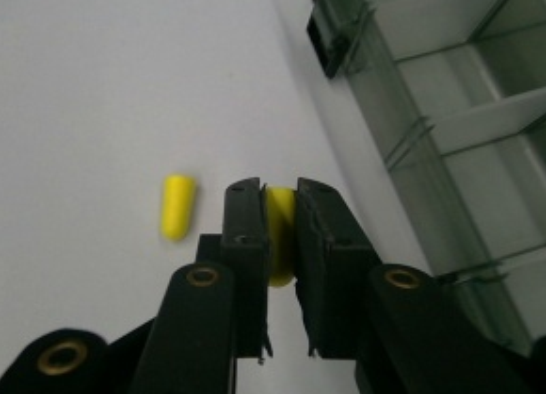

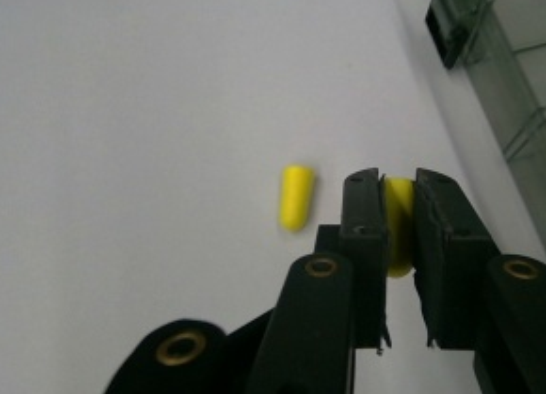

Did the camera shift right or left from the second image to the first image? Right
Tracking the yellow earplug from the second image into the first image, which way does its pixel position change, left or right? Left
